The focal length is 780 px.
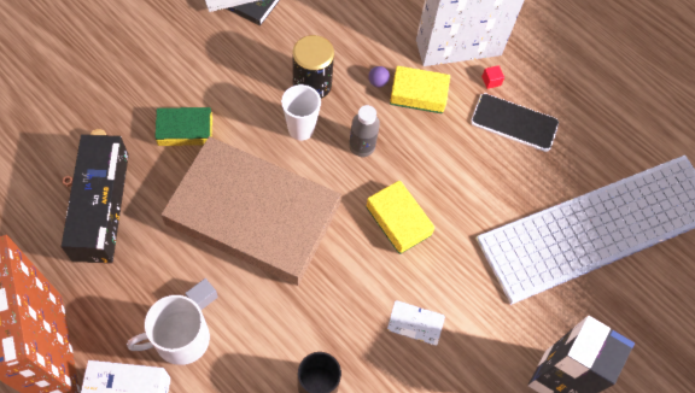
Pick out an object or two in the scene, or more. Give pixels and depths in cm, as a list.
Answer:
- mug [174,330]: 125.7 cm
- block [202,293]: 125.2 cm

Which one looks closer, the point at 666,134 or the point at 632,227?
the point at 632,227

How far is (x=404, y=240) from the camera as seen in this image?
1.315m

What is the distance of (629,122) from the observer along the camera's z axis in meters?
1.486

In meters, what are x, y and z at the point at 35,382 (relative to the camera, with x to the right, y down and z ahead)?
(-0.435, 0.260, 1.064)

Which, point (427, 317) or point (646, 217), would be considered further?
point (646, 217)

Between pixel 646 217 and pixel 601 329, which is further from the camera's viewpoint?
pixel 646 217

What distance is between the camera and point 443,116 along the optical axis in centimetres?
146.8

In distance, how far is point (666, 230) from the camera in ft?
4.509

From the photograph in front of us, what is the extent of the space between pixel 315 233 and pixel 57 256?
1.447 ft

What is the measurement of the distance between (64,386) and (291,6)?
0.845m

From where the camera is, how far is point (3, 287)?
3.281ft

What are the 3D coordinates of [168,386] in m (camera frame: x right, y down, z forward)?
(-0.284, 0.302, 1.216)

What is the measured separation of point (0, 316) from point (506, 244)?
809 mm

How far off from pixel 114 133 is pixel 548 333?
0.844 m

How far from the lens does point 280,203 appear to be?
132.2cm

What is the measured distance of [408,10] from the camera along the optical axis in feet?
5.148

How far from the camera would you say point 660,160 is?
4.771 feet
